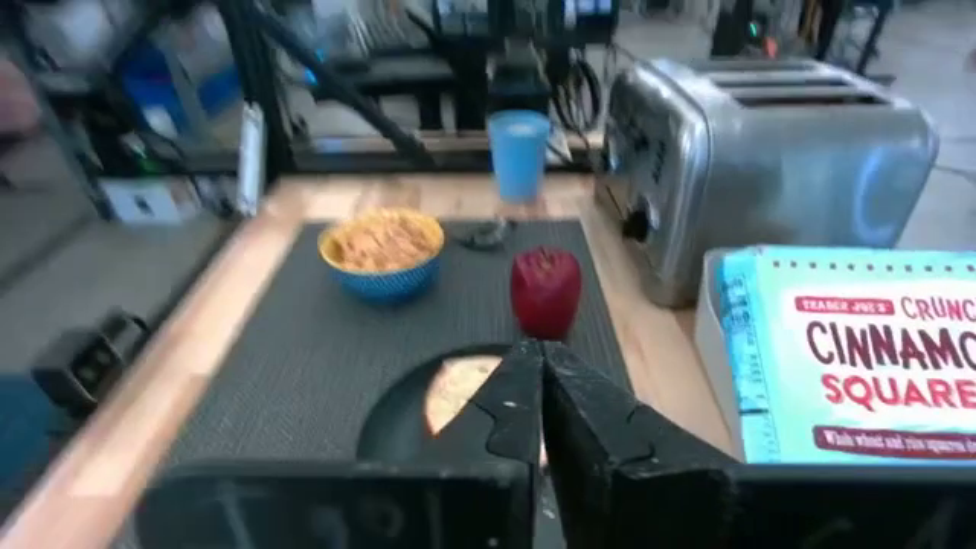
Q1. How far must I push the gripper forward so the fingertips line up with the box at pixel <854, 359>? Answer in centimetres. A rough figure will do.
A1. 14 cm

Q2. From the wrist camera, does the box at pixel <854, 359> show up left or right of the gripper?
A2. right

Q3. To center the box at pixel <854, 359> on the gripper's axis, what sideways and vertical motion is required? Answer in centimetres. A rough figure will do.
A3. right: 19 cm and down: 8 cm

